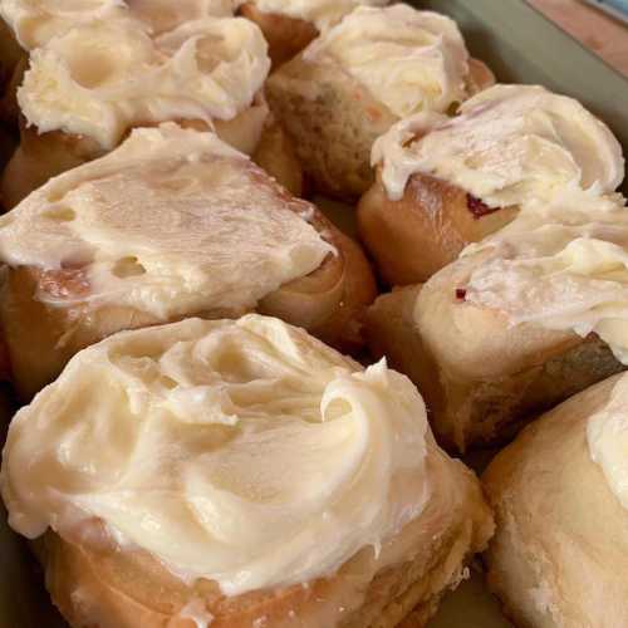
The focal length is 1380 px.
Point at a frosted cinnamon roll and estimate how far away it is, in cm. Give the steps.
Pixel: (479, 173)
Endpoints: (361, 229), (597, 118)
Size in pixels = sqrt((597 - 361)**2 + (229 - 118)**2) = 261 px
Real size ~ 7.8 cm
Distance = focal length * real size / size in pixels = 1380 * 7.8 / 261 = 41.2 cm
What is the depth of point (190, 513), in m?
0.31
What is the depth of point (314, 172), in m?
0.47
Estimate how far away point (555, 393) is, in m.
0.39
